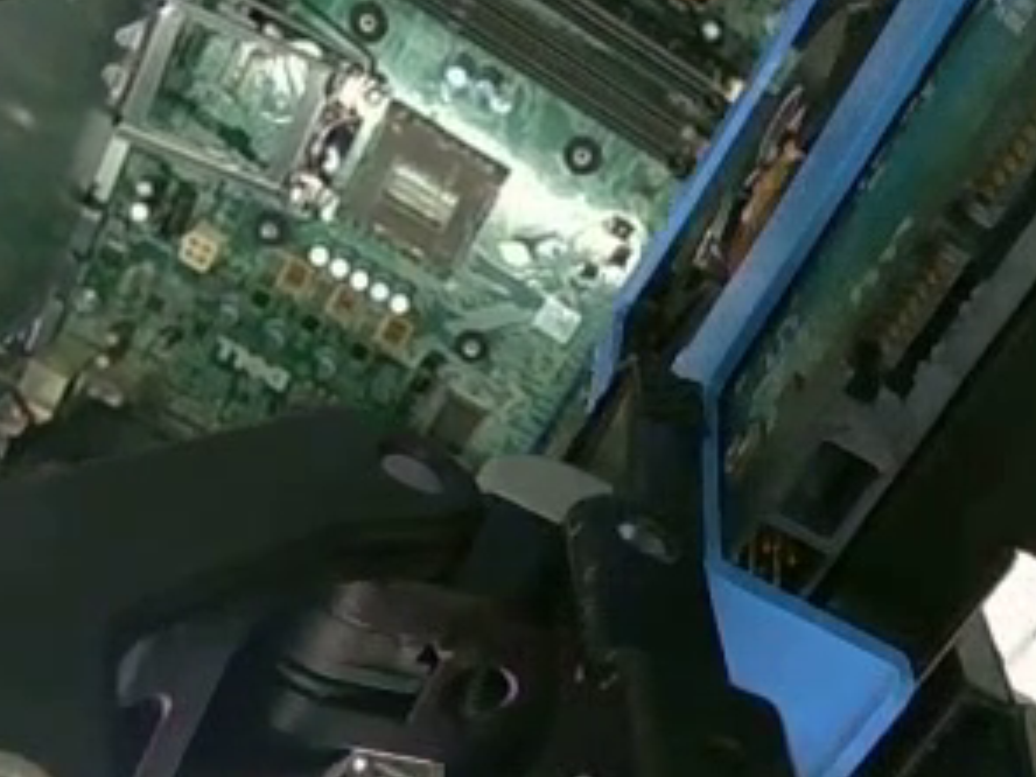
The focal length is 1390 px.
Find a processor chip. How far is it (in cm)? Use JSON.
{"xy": [421, 190], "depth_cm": 44.5}
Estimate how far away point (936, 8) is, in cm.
13.4
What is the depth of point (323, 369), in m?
0.469
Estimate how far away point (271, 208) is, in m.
0.452
